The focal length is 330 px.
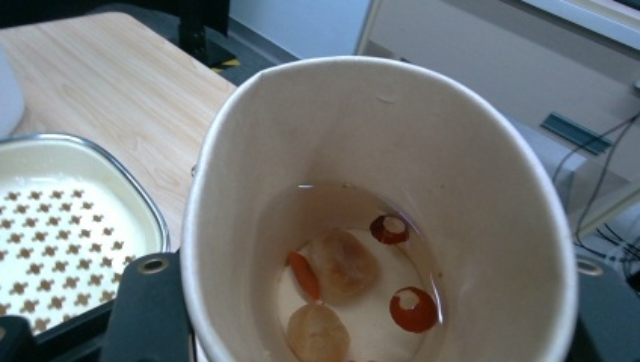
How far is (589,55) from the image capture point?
988mm

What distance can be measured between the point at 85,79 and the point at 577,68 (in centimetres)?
128.8

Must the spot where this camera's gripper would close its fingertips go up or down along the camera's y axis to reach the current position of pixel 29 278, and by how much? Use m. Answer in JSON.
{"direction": "down", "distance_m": 0.045}

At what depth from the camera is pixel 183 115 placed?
436 mm

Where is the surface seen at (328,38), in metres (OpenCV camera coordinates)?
(0.043, -0.662, 1.523)

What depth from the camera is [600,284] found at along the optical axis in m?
0.062

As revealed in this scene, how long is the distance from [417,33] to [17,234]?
1370 millimetres

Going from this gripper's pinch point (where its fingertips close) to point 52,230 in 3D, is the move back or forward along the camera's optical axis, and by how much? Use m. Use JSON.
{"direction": "forward", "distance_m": 0.079}

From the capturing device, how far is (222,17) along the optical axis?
1472 millimetres

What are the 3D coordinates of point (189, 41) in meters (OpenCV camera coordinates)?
(-0.616, -0.662, 1.551)

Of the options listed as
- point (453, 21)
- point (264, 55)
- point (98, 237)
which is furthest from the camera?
point (264, 55)

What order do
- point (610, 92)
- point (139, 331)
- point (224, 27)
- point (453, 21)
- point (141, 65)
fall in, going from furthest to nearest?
point (224, 27) > point (453, 21) > point (610, 92) > point (141, 65) > point (139, 331)

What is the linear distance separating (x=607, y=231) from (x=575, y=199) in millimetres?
192

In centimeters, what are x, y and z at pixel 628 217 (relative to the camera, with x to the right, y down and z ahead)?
(133.4, 16.1, 140.4)

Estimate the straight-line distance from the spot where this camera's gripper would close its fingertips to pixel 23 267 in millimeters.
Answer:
182

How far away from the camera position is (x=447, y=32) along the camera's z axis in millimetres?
1207

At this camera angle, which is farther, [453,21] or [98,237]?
[453,21]

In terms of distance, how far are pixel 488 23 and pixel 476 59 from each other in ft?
0.408

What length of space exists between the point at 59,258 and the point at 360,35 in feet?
4.760

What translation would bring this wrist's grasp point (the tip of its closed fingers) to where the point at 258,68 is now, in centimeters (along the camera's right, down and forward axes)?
(-31.6, -57.9, 156.0)

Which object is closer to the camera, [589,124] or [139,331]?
[139,331]

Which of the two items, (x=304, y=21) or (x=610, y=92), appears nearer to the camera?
(x=610, y=92)

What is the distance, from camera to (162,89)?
0.461m

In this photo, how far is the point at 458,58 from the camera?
1228mm

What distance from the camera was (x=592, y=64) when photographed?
995 millimetres

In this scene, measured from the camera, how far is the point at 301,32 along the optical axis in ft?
5.232

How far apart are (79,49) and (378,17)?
3.792 feet
